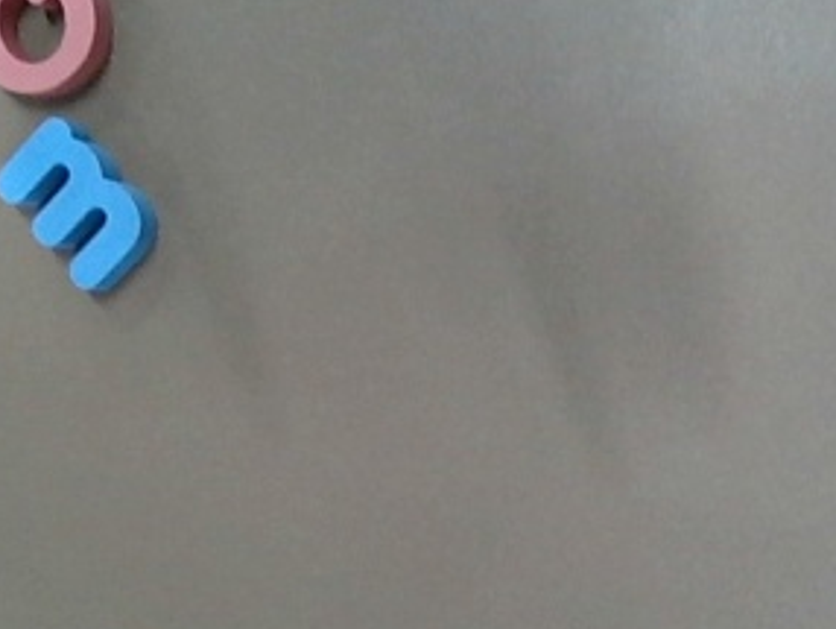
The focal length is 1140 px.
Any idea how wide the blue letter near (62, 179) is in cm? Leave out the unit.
2.4
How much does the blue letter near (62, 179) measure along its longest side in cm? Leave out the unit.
3.8
